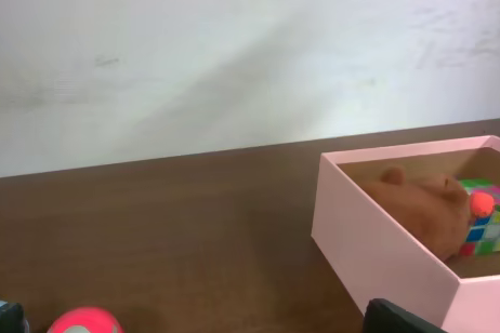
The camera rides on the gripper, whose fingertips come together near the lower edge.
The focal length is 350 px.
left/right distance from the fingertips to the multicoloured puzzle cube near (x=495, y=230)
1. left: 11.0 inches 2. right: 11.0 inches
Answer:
2
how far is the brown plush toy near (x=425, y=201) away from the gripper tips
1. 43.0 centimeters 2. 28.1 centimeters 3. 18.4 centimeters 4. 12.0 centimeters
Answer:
2
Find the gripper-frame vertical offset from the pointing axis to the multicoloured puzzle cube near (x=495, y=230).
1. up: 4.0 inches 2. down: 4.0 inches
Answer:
2
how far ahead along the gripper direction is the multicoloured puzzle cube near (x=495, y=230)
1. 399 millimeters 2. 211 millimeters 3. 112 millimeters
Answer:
2
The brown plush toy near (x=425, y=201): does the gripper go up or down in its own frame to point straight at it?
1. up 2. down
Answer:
2
